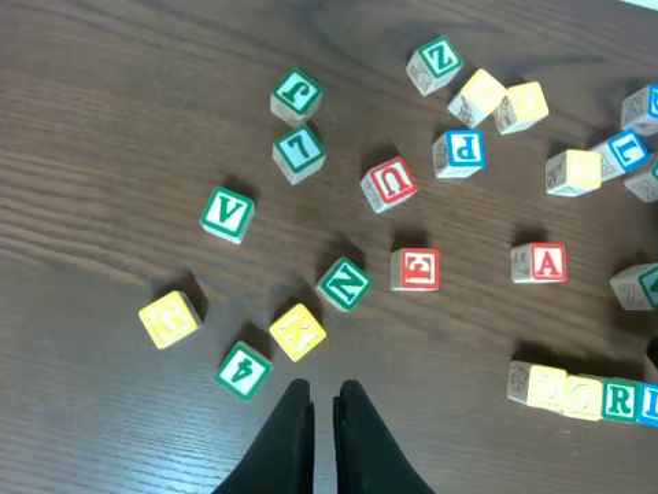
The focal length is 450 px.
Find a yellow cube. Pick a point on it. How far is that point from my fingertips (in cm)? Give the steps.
Where the fingertips would meet: at (316, 405), depth ~ 9.5 cm
Yellow cube: at (296, 330), depth ~ 31.5 cm
Ahead = object depth - fingertip depth = 31.5 - 9.5 = 22.0 cm
Right of the fingertips ~ -1.6 cm
Down from the fingertips ~ 2.5 cm
Total distance = sqrt(ahead**2 + right**2 + down**2) = sqrt(22.0**2 + (-1.6)**2 + 2.5**2) = 22.2 cm
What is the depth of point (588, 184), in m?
0.360
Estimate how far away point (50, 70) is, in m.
0.350
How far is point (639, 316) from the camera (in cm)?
38.2
